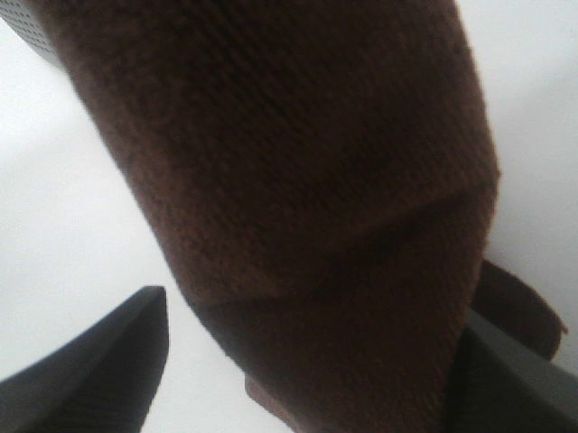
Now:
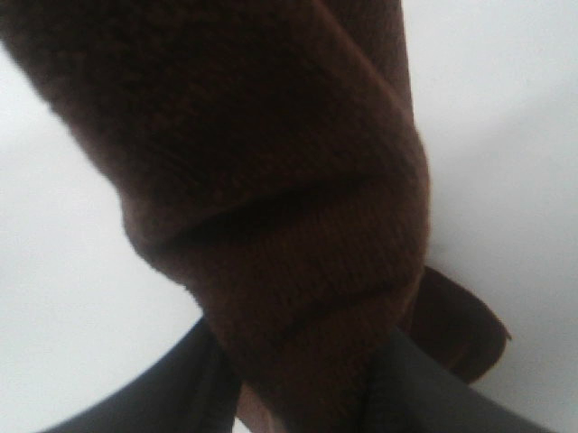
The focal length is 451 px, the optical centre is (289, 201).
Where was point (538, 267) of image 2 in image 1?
out of view
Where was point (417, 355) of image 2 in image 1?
on the gripper
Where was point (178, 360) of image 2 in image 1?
on the gripper
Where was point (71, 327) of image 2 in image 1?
[88, 320]
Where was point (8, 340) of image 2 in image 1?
[23, 335]
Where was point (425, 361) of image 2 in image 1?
on the gripper
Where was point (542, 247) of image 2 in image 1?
out of view
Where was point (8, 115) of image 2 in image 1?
[22, 94]
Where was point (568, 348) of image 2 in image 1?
out of view
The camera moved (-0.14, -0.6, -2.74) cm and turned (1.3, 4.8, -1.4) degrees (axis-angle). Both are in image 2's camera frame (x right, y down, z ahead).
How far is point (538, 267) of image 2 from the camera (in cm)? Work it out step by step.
Same point in image 1: out of view, so can't triangulate
Depth by eye ≈ 18.1 cm
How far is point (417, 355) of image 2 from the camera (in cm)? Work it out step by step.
Same point in image 1: it moves with the camera, so can't triangulate
Depth by eye ≈ 8.4 cm
